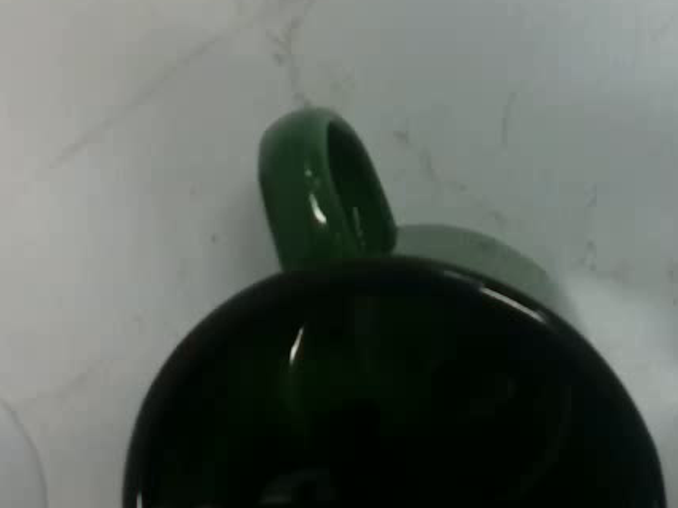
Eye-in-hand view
Let me know the depth of pixel (198, 308). In cm, please. Just the number.
25.2
Could you tell me how far apart pixel (58, 440) and pixel (441, 72) really are (cm)? Just the number.
14.2
Depth of pixel (58, 440) from the viewer (cm)? Just the number.
26.7
How far from the camera would you say pixel (578, 223) is (cm)? Just the number.
23.0
What distance is pixel (441, 72) from the camera at (cm)? Just the number.
22.9
I need to know: is pixel (220, 27) over 20 cm from the camera? (Y/N)
Y.
